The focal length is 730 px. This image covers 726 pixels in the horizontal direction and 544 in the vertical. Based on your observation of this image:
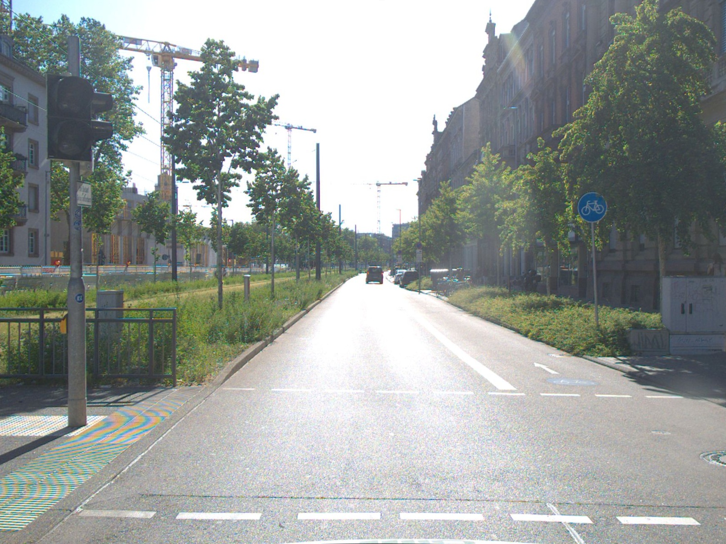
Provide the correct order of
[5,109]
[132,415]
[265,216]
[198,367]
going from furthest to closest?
[5,109]
[265,216]
[198,367]
[132,415]

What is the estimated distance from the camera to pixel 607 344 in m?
14.4

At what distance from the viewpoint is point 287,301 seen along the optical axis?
83.8 ft

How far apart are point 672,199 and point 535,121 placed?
3341cm

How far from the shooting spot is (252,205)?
2645 centimetres

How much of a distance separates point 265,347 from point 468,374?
15.2ft

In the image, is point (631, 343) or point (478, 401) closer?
point (478, 401)

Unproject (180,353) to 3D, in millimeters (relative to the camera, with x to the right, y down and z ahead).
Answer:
(-2669, 1145, 10801)

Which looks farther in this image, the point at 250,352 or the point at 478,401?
the point at 250,352

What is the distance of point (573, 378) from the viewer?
10.8 metres

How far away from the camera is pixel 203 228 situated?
2224 inches

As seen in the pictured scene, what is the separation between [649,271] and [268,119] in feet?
55.5

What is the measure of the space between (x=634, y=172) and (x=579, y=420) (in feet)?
28.8

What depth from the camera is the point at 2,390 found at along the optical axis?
9.21 meters

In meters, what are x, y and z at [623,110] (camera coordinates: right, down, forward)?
(5.53, -3.28, 15.46)

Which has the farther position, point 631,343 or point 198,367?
point 631,343

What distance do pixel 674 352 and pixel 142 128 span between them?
62.9 meters

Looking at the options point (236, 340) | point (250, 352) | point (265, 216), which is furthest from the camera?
point (265, 216)

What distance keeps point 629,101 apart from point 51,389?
1373 cm

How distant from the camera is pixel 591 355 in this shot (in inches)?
549

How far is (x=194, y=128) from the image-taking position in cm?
1552

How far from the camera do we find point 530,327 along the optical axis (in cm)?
1876

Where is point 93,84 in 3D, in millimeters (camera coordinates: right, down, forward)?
(-2492, -1656, 6815)
